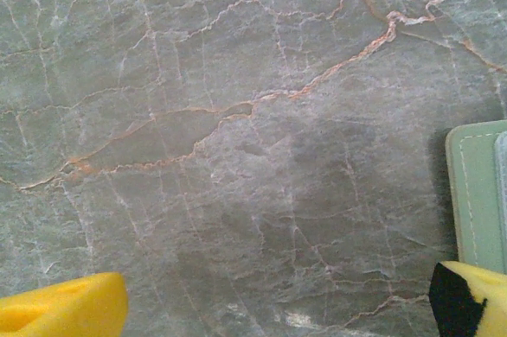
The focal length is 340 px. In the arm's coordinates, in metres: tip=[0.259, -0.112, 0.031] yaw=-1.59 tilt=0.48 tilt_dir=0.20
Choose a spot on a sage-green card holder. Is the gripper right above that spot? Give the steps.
Sage-green card holder: pixel (493, 155)
Going straight down, the gripper lands at: (284, 257)
Gap right in the image ≈ 0.062 m
Gap up in the image ≈ 0.033 m
Image right, in the arm's axes = (cos(yaw), sin(yaw)) = (cos(-1.59), sin(-1.59)) = (-0.019, -1.000)
Image up, in the arm's axes = (-sin(yaw), cos(yaw)) = (1.000, -0.019)
Move = gap right × image right + gap up × image up = 0.062 × (-0.019, -1.000) + 0.033 × (1.000, -0.019) = (0.032, -0.063) m
New position = tip + move = (0.259, -0.112) + (0.032, -0.063) = (0.291, -0.175) m
Distance to move = √(0.032² + (-0.063)²) = 0.071 m
Lined up (within 0.02 m)? 0.071 ≥ 0.02, so no
